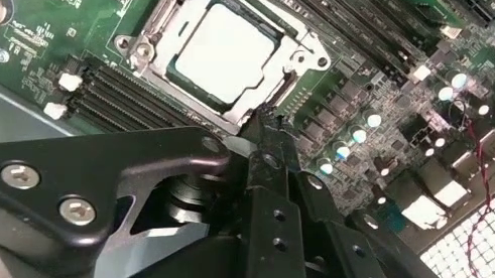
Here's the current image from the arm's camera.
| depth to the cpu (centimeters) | 20.9 |
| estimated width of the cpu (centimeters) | 4.2 |
